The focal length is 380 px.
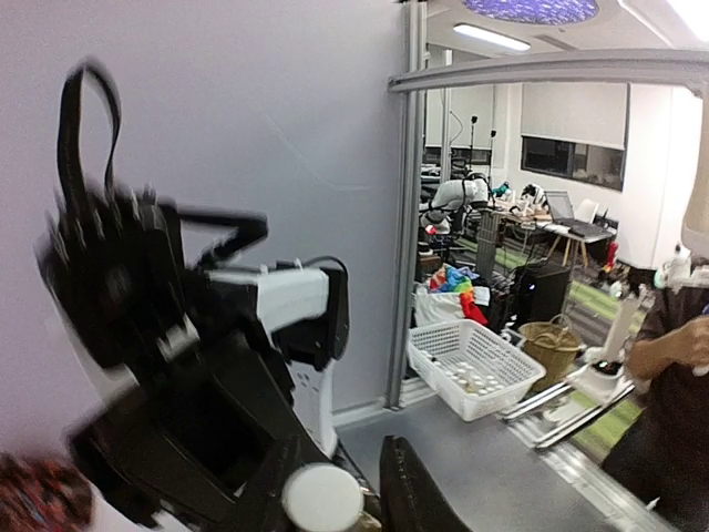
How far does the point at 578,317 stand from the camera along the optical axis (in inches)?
112.48

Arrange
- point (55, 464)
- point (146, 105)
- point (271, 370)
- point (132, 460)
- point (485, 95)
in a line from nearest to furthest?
point (132, 460) → point (271, 370) → point (146, 105) → point (55, 464) → point (485, 95)

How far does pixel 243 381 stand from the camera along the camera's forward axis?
0.127 m

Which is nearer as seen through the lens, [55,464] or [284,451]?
[284,451]

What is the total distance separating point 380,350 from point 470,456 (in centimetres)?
31.4

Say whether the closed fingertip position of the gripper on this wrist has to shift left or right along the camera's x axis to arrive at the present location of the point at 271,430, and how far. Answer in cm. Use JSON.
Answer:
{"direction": "left", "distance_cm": 2.5}

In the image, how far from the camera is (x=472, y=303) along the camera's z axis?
1.257 m

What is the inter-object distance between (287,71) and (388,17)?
21.6 cm

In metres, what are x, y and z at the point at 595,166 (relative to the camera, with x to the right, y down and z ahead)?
(3.223, -1.191, 4.030)

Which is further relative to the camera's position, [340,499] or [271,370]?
[271,370]

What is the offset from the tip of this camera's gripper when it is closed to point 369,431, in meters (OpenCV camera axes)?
(0.055, 0.340, 0.703)

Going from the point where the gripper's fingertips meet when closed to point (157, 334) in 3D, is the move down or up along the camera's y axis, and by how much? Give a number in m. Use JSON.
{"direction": "up", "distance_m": 0.030}

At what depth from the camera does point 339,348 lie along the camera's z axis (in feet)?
1.575

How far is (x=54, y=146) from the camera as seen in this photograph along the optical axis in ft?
1.443

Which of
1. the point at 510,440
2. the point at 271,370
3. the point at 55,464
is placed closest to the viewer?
the point at 271,370

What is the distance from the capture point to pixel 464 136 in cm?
496.8

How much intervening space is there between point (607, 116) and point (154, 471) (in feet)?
17.264

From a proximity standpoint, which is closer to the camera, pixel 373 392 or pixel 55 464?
pixel 55 464

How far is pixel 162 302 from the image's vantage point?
0.096 metres

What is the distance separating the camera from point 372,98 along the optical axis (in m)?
0.620

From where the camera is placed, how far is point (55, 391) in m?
0.548

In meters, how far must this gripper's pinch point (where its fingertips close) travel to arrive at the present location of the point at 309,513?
0.033

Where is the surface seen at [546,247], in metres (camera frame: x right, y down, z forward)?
(2.108, -0.122, 3.569)

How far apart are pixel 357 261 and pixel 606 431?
1961 millimetres

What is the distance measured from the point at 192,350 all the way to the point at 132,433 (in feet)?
0.149

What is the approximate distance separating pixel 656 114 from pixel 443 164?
2.841 meters

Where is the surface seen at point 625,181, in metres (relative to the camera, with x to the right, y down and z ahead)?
(3.423, -0.954, 3.669)
